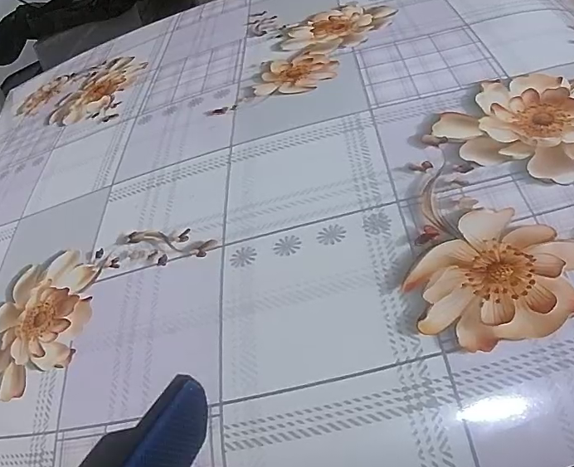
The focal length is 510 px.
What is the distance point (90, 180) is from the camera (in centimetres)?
39.1

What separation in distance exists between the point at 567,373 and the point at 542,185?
0.366 feet

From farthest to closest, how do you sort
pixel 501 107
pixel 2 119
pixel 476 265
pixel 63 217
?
pixel 2 119
pixel 63 217
pixel 501 107
pixel 476 265

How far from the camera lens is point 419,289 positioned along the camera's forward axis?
225mm

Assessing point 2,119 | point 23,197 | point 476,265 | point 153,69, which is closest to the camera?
point 476,265

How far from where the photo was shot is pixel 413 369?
0.20 metres

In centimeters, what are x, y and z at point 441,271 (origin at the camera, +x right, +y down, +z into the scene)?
(7.1, 1.8, 22.9)

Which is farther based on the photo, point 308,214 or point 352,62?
point 352,62

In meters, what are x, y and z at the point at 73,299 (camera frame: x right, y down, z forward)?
(-0.136, 0.039, 0.299)

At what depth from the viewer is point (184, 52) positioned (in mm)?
513

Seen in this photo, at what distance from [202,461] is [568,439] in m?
0.15

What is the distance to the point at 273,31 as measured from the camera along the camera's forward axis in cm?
48.0

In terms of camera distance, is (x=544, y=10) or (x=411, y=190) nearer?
(x=411, y=190)

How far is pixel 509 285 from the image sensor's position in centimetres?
21.1

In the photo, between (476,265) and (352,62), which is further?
(352,62)

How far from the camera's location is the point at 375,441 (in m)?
0.18

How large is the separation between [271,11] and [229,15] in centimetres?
6.0

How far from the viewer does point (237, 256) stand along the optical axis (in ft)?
0.91

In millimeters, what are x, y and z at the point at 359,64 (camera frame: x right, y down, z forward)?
(53, -134, 385)

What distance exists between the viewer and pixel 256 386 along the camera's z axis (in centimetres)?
21.8

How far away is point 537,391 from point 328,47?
1.108ft

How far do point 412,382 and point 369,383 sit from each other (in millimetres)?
18

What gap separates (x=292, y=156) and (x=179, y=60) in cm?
24.9
